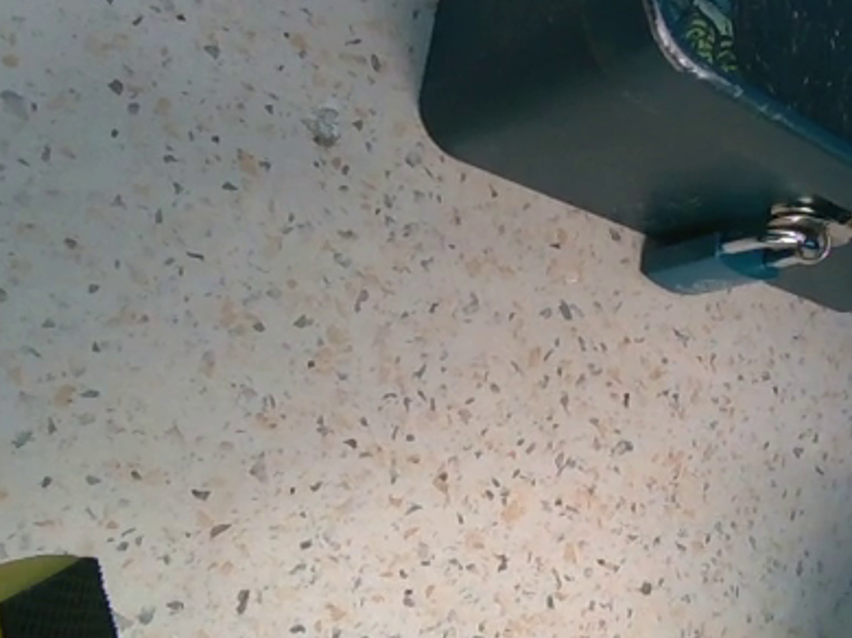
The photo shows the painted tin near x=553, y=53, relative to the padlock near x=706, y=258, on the left.
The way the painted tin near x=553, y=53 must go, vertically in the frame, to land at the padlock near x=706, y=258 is down.
